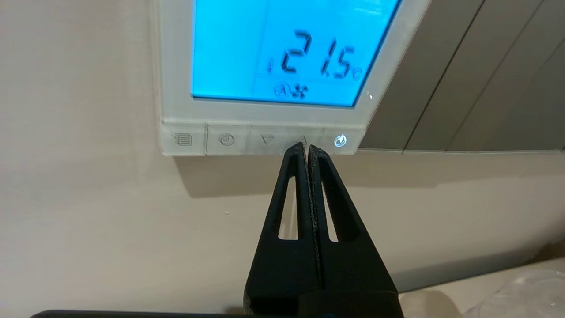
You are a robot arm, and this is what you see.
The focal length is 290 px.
Question: What distance is pixel [138, 21] from the camera at? Tell me briefly.
Answer: Somewhere near 9.7 centimetres.

Question: Need the farther of pixel [43, 276] and pixel [526, 29] from the camera. Answer in a sentence.
Answer: My answer is pixel [43, 276].

Question: Which is nearer to the camera, would you say: pixel [93, 147] or pixel [54, 52]? Tell me briefly.
Answer: Pixel [54, 52].

Question: What depth would a depth sensor at the camera report for pixel [224, 20]? Tell me briefly.
Answer: About 8.8 centimetres.

Question: Tell me if pixel [89, 279] is beyond 12 centimetres from the camera. (yes/no)
Answer: Yes.

